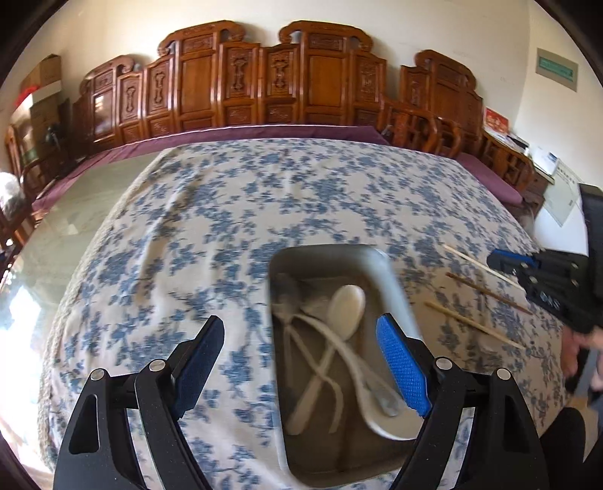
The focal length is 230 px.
The spot at 460,103 is at a depth of 99 cm.
The spot at 150,256 and the spot at 189,334 differ in depth, and the closer of them is the spot at 189,334.
Relative to the camera, the spot at 182,104 sits at a depth of 95 cm.
Taking depth into account, the spot at 189,334 and the spot at 460,103 are 176 cm apart.
Seen from the camera, the spot at 112,204 lies at a depth of 36 cm.
